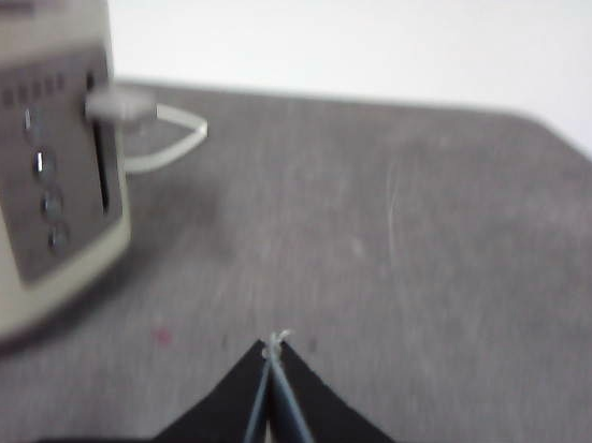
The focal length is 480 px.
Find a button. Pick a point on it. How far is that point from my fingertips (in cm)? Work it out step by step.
Where the fingertips would meet: pixel (278, 349), depth: about 13.4 cm
Button: pixel (45, 160), depth: about 22.8 cm
Ahead = object depth - fingertip depth = 22.8 - 13.4 = 9.4 cm
Right of the fingertips: about -10.9 cm
Down from the fingertips: about -7.1 cm
Total distance = sqrt(ahead^2 + right^2 + down^2) = sqrt(9.4^2 + (-10.9)^2 + (-7.1)^2) = 16.0 cm
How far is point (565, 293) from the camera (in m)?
0.355
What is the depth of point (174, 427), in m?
0.085
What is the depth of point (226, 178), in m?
0.466
